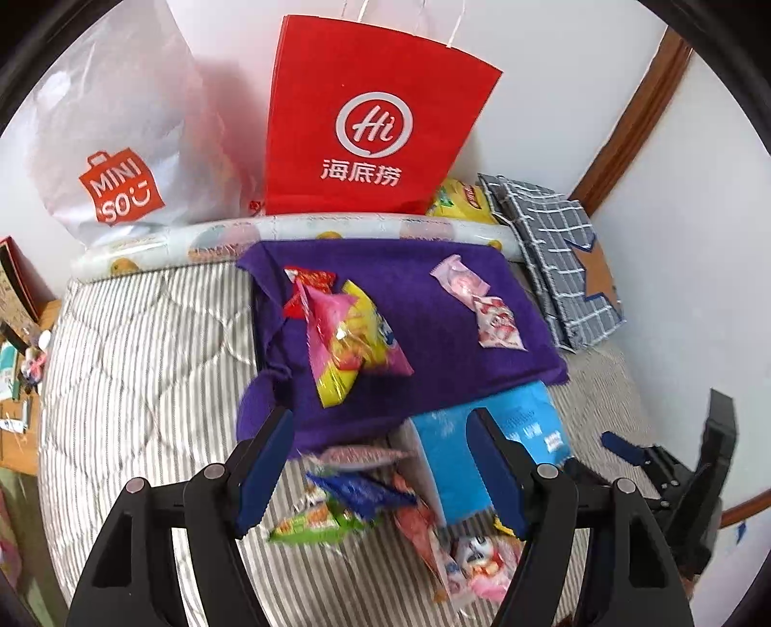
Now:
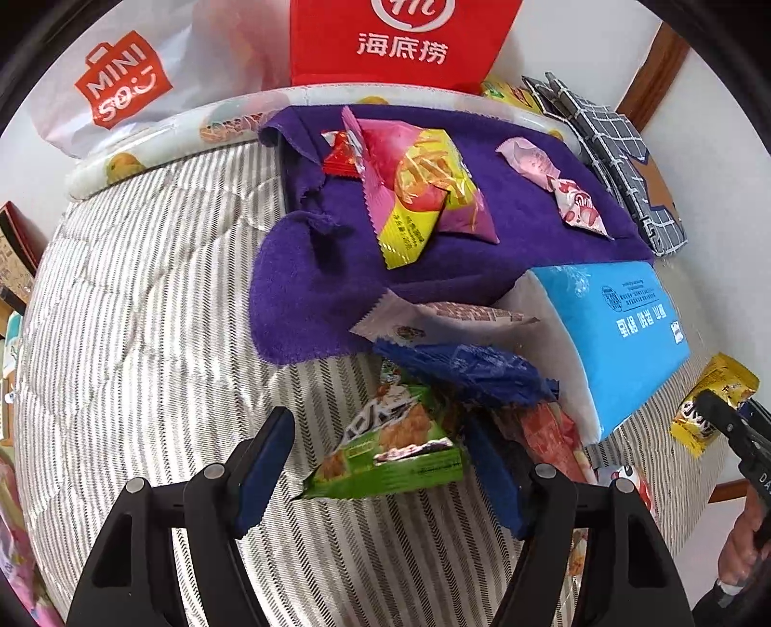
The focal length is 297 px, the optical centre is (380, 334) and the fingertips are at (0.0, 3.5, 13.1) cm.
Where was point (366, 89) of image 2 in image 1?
[324, 224]
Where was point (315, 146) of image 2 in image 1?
[280, 285]
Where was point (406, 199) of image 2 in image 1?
[336, 362]
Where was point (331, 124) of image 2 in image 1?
[293, 260]
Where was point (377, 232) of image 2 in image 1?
[316, 381]
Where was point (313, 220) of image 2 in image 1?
[274, 375]
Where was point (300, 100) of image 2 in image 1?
[269, 234]
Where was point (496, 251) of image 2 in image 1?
[406, 385]
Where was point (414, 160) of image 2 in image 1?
[343, 333]
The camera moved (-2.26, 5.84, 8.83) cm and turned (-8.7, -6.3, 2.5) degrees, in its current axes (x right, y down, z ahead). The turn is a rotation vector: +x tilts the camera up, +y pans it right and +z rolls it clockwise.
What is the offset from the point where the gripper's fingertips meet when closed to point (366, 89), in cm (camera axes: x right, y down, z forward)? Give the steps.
Match in image 1: (324, 224)
Lens distortion: too large to triangulate
Depth by eye ≈ 20.2 cm
Right of the camera ≈ -1.3 cm
Down from the camera ≈ -22.4 cm
From the fingertips = (right, down, depth) − fingertips = (-1.3, -22.4, 20.2) − (0.0, 3.5, 13.1) = (-1.3, -25.9, 7.1) cm
Would the fingertips close on that exact spot? no
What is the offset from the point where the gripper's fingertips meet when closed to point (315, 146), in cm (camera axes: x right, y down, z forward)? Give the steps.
Match in image 1: (280, 285)
Lens distortion: too large to triangulate
Depth by eye ≈ 19.9 cm
Right of the camera ≈ -5.3 cm
Down from the camera ≈ -15.1 cm
From the fingertips = (right, down, depth) − fingertips = (-5.3, -15.1, 19.9) − (0.0, 3.5, 13.1) = (-5.3, -18.6, 6.8) cm
Would the fingertips close on that exact spot? no
